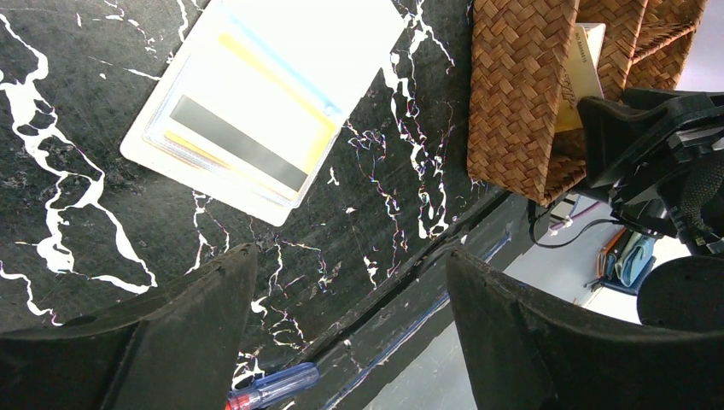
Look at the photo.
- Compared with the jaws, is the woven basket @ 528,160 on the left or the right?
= right
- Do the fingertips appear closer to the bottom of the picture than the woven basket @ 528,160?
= yes
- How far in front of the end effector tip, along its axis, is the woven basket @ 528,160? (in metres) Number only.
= 0.133
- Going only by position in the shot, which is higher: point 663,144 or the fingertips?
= point 663,144
